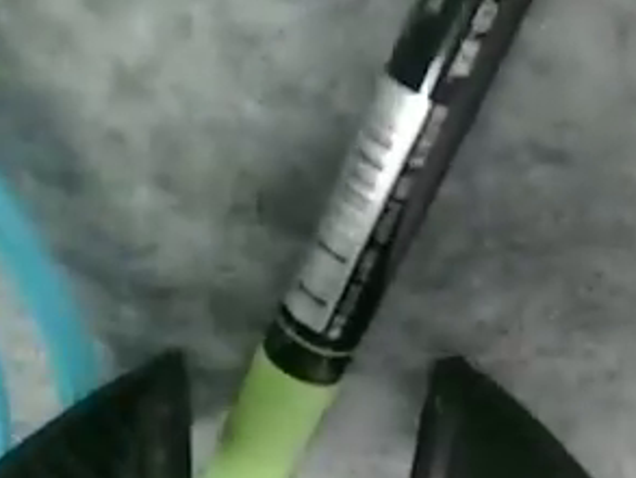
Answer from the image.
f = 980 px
Guess how far pixel [357, 272] is from the lens. [cm] Tell me briefly.
Pixel [357, 272] appears at a camera distance of 10.4 centimetres.
What's the distance from my viewpoint to the black marker located at [439, 105], in cm? Tell me briefly.
From the lens, the black marker located at [439, 105] is about 9.5 centimetres away.
what is distance between the black marker located at [439, 105] and pixel [100, 292]
[cm] Tell me briefly.
From the black marker located at [439, 105] to pixel [100, 292] it is 4.5 centimetres.
